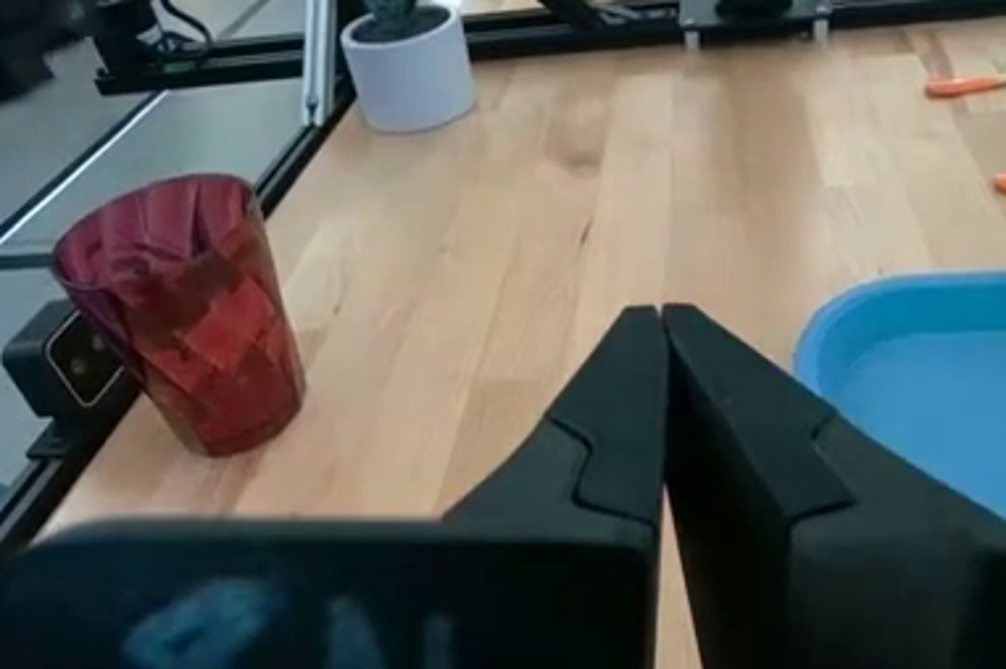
**Question:** If the photo were flipped horizontally, which side would the cup be on, right or left?
**Answer:** Right.

**Question:** Suppose a toy car drives from the cup straight to the photo's right side. Does it have to cross the middle of the photo?
**Answer:** Yes.

